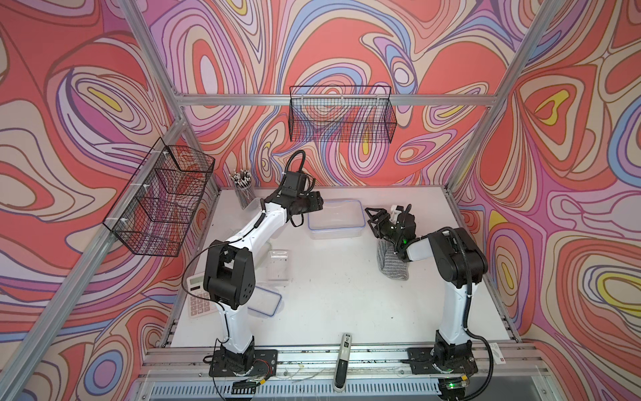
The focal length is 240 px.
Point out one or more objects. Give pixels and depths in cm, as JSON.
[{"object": "small clear box blue lid", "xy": [277, 271], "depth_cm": 94.9}, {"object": "small blue rimmed lid", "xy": [264, 301], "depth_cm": 87.2}, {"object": "mesh pen cup", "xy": [241, 179], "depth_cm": 100.7}, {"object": "aluminium frame rail", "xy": [181, 100], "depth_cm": 89.3}]
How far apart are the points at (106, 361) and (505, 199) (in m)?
1.31
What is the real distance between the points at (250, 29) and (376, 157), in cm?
68.6
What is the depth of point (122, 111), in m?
0.69
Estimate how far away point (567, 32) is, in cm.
66.8
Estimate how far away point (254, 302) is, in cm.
86.3
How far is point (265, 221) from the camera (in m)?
0.59
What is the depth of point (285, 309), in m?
0.85
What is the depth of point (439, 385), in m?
0.72
